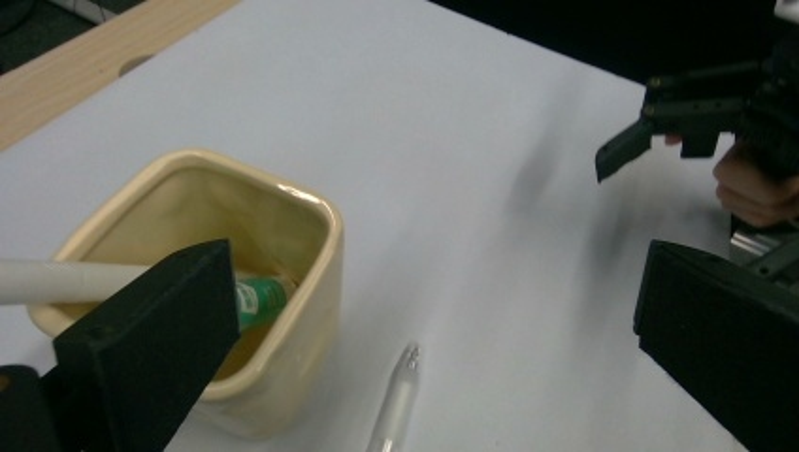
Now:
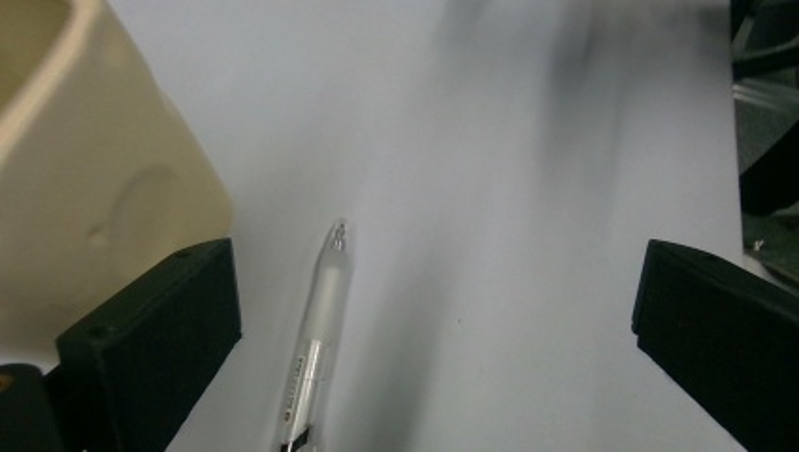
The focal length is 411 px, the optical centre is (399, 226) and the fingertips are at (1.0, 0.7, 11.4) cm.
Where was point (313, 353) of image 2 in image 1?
[386, 450]
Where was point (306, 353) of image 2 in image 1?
[379, 450]
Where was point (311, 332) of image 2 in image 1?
[385, 433]
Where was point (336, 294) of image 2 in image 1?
[406, 403]
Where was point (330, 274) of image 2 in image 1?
[403, 388]
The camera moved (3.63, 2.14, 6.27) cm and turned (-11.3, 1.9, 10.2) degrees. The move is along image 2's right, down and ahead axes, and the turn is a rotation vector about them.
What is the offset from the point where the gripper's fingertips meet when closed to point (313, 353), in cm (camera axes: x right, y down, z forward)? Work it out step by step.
Same point in image 1: (386, 450)
Lens distortion: small
Corrected for the turn = (386, 450) rotated by (11.3, -1.9, -10.2) degrees = (404, 354)
Parallax in x = 404 − 313 = 91 px
Pixels from centre = 404 − 399 = 5 px
Depth = (focal length × move right − pixels from centre × move ahead) / parallax = (411 × 3.63 − 5 × 6.27) / 91 = (1491.93 − 31.35) / 91 = 1460.58 / 91 = 16.1 cm
Right of the camera = (x − centre x) × depth / focal length = (313 − 399) × 16.1 / 411 = -3.4 cm
Down from the camera = (y − centre y) × depth / focal length = (353 − 226) × 16.1 / 411 = 5.0 cm
From the fingertips = (right, down, depth) − fingertips = (-3.4, 5.0, 16.1) − (1.0, 0.7, 11.4) = (-4.4, 4.3, 4.7) cm
Is that point where the fingertips would close? no
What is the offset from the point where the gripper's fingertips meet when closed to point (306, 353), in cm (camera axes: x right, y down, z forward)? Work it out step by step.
Same point in image 1: (379, 450)
Lens distortion: small
Corrected for the turn = (379, 450) rotated by (11.3, -1.9, -10.2) degrees = (397, 356)
Parallax in x = 397 − 306 = 91 px
Pixels from centre = 397 − 399 = -2 px
Depth = (focal length × move right − pixels from centre × move ahead) / parallax = (411 × 3.63 − (-2) × 6.27) / 91 = (1491.93 − (-12.54)) / 91 = 1504.47 / 91 = 16.5 cm
Right of the camera = (x − centre x) × depth / focal length = (306 − 399) × 16.5 / 411 = -3.7 cm
Down from the camera = (y − centre y) × depth / focal length = (353 − 226) × 16.5 / 411 = 5.1 cm
From the fingertips = (right, down, depth) − fingertips = (-3.7, 5.1, 16.5) − (1.0, 0.7, 11.4) = (-4.7, 4.4, 5.1) cm
Is that point where the fingertips would close? no
